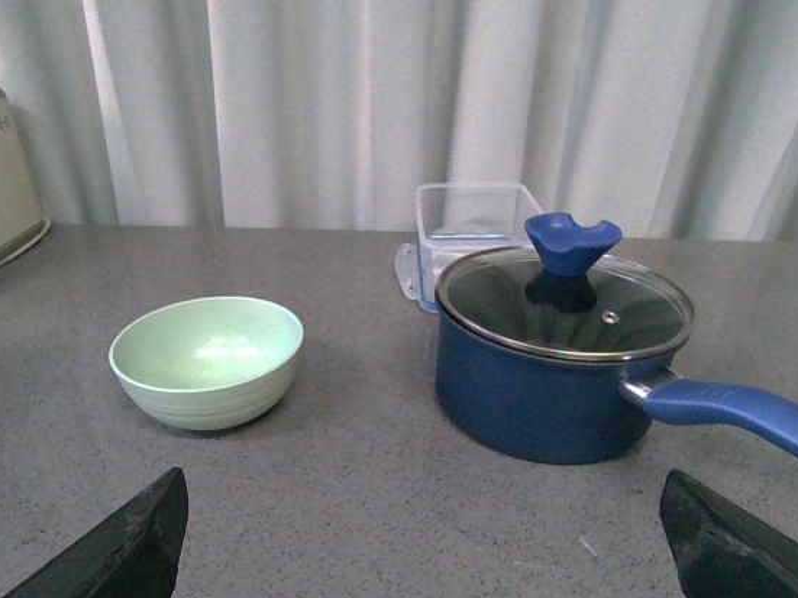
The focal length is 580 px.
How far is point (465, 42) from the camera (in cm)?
65.7
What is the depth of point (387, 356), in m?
0.497
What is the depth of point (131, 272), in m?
0.652
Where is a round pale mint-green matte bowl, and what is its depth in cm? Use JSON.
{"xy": [206, 362], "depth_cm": 46.4}
